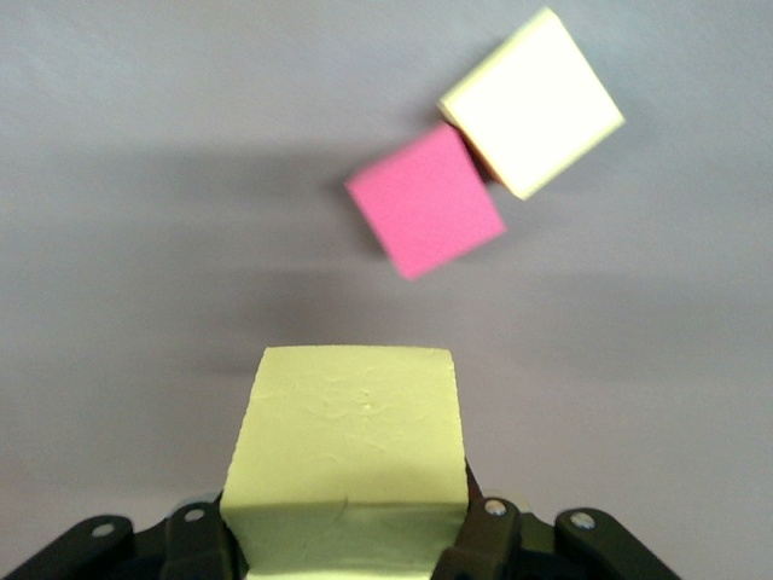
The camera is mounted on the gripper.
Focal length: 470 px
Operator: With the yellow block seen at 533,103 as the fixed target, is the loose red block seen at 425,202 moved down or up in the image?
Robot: up
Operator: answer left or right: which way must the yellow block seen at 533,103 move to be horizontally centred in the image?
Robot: left
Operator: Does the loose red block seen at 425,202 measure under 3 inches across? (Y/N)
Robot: Y
